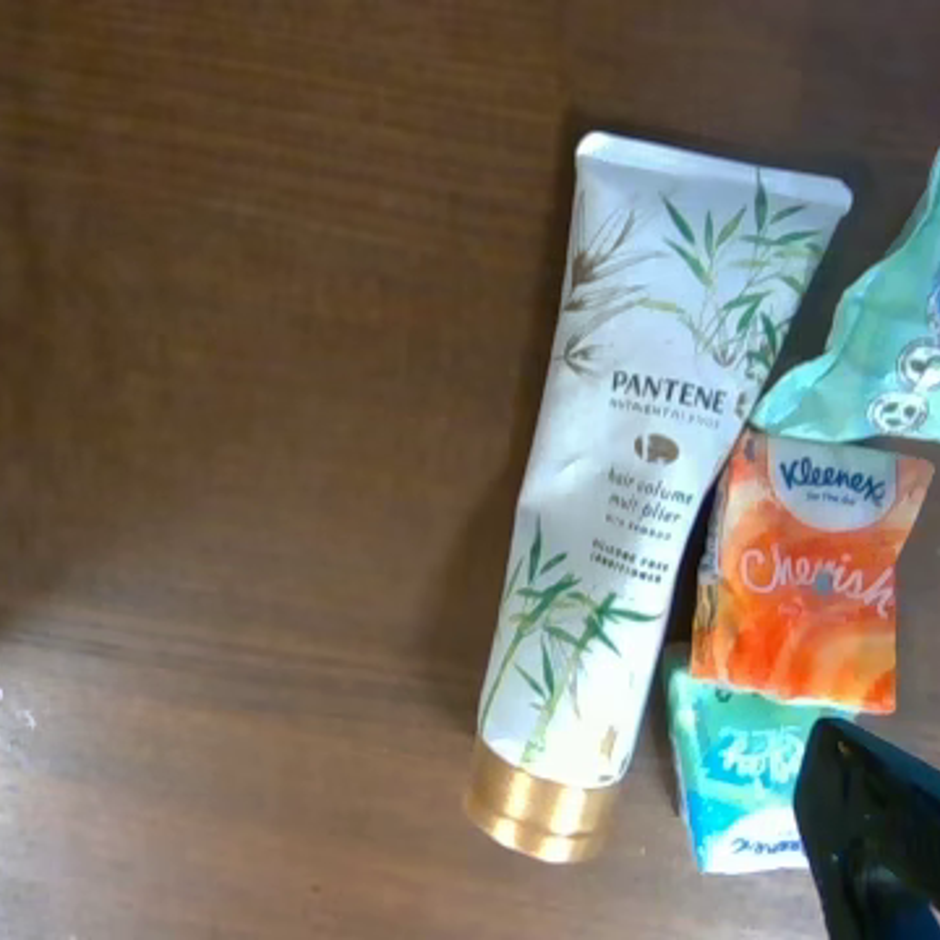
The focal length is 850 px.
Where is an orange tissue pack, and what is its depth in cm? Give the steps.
Position in the image: (815, 510)
Edge pixels: (787, 701), (828, 444)
Size in pixels = sqrt((828 - 787)^2 + (701 - 444)^2) = 260 px
Physical size ≈ 7.4 cm
Depth = focal length * physical size / size in pixels = 850 * 7.4 / 260 = 24.2 cm
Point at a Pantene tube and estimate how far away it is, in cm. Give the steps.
Position in the image: (701, 231)
Edge pixels: (577, 860), (716, 161)
Size in pixels = sqrt((716 - 577)^2 + (860 - 161)^2) = 713 px
Physical size ≈ 21.2 cm
Depth = focal length * physical size / size in pixels = 850 * 21.2 / 713 = 25.3 cm
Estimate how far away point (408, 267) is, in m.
0.267
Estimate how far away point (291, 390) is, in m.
0.282
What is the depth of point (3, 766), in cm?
33.5
